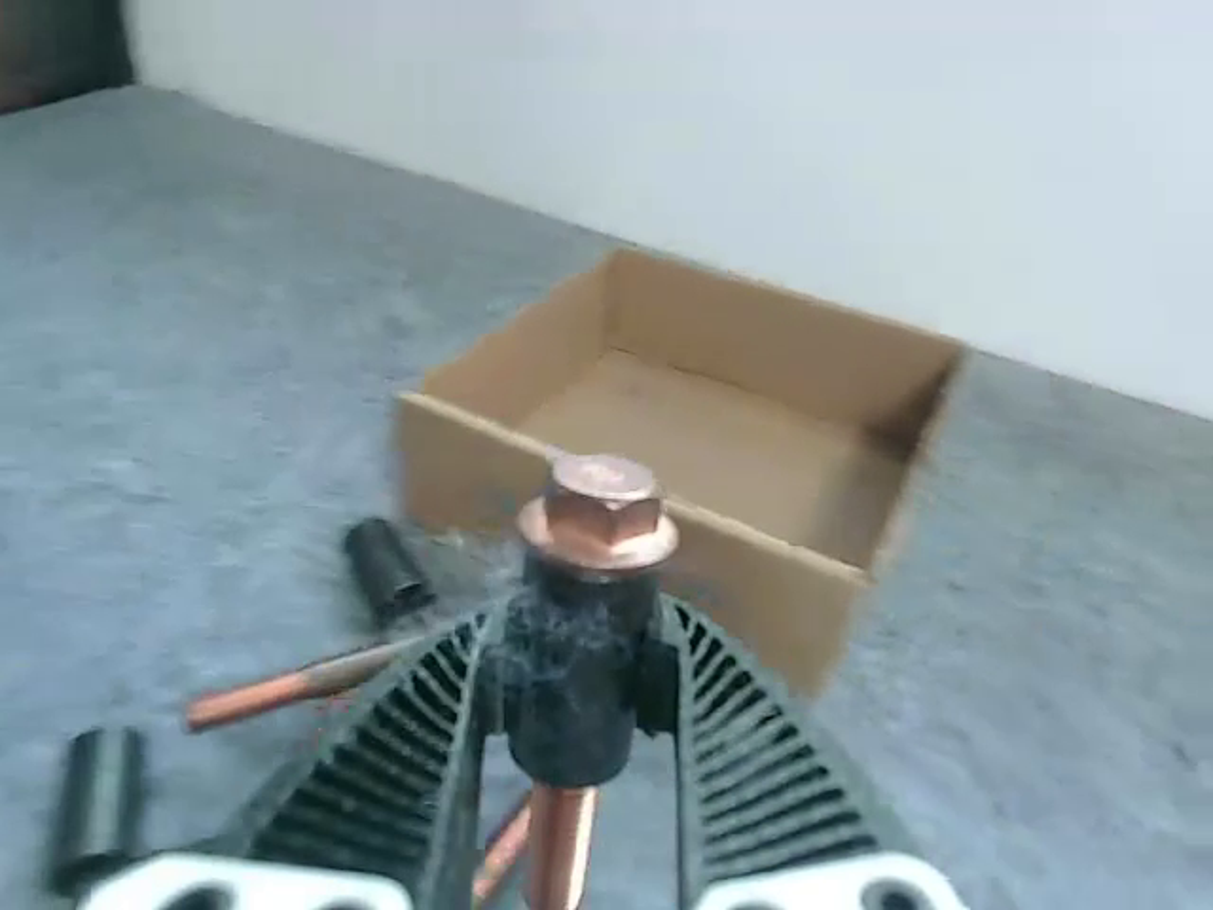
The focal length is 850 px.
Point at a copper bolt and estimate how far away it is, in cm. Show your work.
Position in the image: (599, 520)
Opposite edges: (544, 494), (677, 538)
Size in pixels = √((677 - 544)² + (538 - 494)²) = 140 px
Physical size ≈ 1.8 cm
Depth = focal length · physical size / size in pixels = 850 · 1.8 / 140 = 10.9 cm
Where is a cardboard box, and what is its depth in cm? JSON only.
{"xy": [781, 408], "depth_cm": 36.9}
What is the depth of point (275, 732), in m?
0.226
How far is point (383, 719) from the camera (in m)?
0.096
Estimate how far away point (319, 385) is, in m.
0.359
